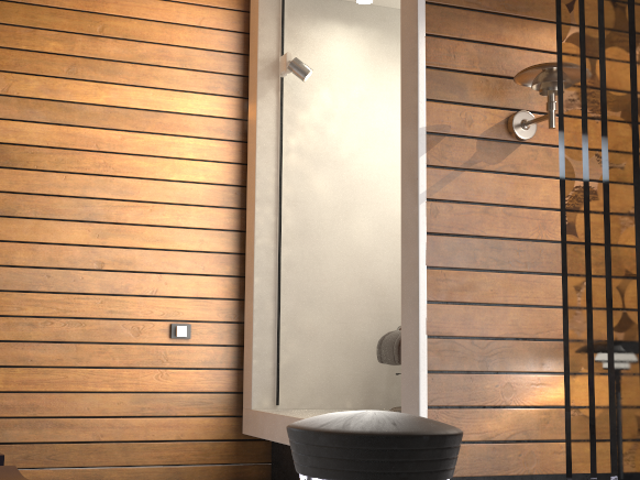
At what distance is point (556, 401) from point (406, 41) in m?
1.58

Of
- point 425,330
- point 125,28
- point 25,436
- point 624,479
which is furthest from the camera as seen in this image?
point 125,28

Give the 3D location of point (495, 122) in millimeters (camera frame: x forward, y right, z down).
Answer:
(4035, 713, -479)

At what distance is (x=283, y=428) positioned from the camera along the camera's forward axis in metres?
5.00

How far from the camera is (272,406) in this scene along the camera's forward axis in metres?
5.49

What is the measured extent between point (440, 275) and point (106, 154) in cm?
238

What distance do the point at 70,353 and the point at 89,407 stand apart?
0.31 m

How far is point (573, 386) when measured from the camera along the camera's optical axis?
1352 mm

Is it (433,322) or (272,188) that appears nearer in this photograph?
(433,322)

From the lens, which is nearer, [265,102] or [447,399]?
[447,399]

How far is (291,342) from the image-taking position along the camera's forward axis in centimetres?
558

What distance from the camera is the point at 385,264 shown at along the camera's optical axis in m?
5.87

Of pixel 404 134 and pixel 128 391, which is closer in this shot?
pixel 404 134

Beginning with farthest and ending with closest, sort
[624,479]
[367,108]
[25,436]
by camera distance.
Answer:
[367,108] > [25,436] > [624,479]

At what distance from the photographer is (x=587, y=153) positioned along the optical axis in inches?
52.9

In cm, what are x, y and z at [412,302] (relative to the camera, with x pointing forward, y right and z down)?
(385, 36, 24)

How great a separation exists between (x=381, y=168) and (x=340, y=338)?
41.6 inches

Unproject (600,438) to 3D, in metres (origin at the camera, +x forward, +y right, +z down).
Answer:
(1.30, 0.36, 0.26)

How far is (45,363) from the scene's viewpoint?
17.0ft

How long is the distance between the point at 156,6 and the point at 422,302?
9.15ft

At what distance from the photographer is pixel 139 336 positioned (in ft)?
17.7

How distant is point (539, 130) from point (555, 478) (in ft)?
4.78

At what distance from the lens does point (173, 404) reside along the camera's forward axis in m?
5.44
